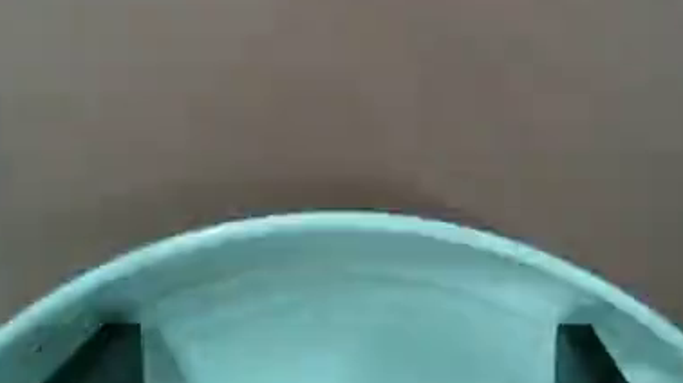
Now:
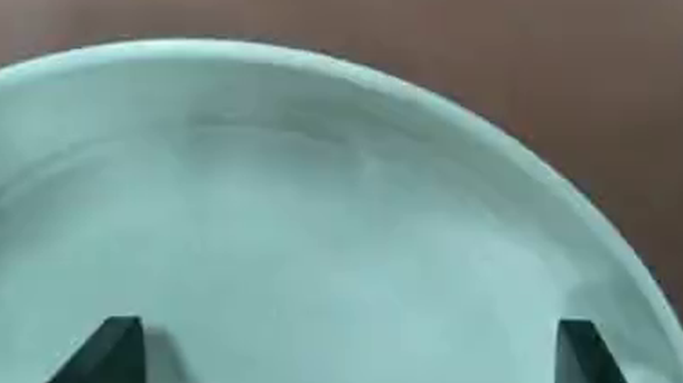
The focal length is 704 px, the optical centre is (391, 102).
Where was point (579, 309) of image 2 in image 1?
moved
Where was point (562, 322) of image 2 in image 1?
on the gripper
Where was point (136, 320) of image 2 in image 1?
on the gripper
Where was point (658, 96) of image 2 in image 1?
out of view
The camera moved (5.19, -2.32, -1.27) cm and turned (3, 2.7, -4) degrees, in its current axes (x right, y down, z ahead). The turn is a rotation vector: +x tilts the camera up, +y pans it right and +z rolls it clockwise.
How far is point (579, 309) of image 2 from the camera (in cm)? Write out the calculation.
In image 1: it moved, so can't triangulate
Depth by eye: about 13.8 cm
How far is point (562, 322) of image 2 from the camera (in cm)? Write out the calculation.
In image 1: it moves with the camera, so can't triangulate
Depth by eye: about 13.6 cm
